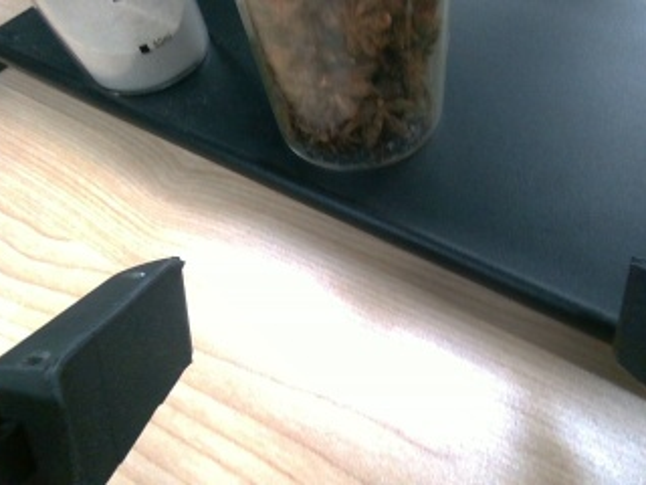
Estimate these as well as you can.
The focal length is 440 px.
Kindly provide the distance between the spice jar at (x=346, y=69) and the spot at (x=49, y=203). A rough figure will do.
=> About 5 inches
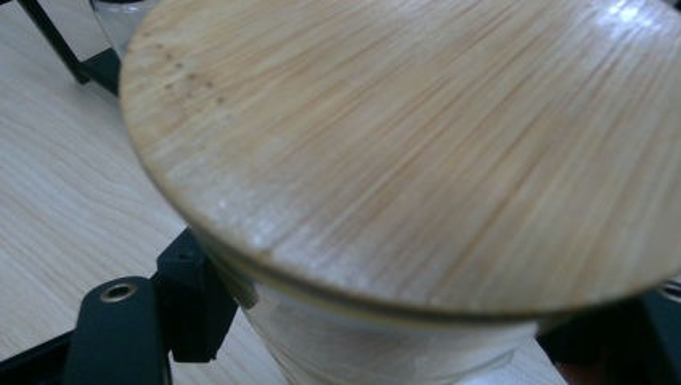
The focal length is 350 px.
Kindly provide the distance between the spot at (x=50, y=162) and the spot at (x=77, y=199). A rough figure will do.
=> About 2 inches
